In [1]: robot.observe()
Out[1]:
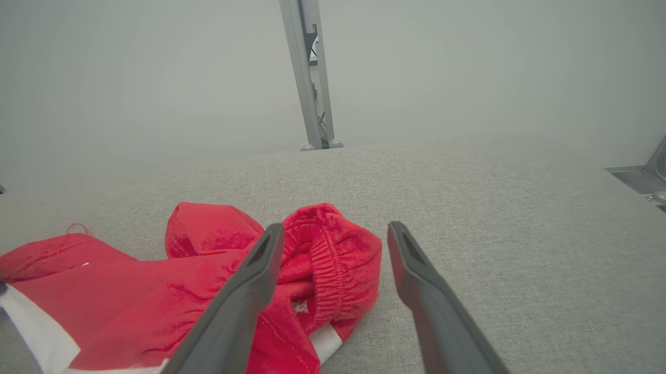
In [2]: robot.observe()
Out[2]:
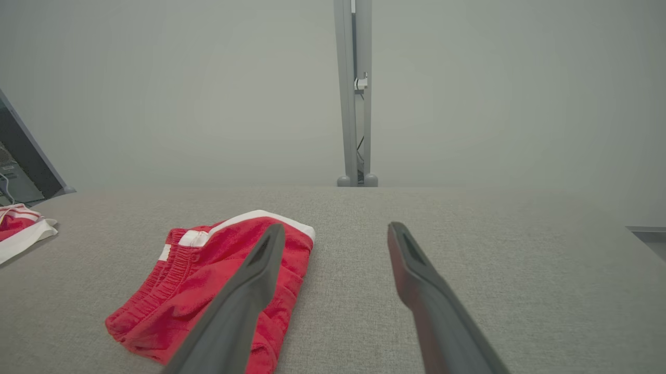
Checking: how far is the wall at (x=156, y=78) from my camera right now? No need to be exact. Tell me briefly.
Close to 63cm.
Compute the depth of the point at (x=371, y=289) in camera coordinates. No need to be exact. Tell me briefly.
24cm.
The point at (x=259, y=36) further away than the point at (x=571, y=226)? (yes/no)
Yes
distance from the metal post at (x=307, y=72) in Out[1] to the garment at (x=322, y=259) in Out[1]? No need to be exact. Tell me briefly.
Around 53cm.
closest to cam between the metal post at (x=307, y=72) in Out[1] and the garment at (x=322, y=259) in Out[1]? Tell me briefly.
The closer one is the garment.
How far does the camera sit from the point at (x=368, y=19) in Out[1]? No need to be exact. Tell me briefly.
52cm, roughly.
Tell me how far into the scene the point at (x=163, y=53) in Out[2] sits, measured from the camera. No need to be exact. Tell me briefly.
Its depth is about 60cm.
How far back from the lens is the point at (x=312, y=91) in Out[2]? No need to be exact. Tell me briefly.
It's about 61cm away.
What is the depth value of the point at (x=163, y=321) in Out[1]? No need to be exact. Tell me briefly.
That's 13cm.
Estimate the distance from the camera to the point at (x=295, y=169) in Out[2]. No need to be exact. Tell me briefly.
The depth is 73cm.
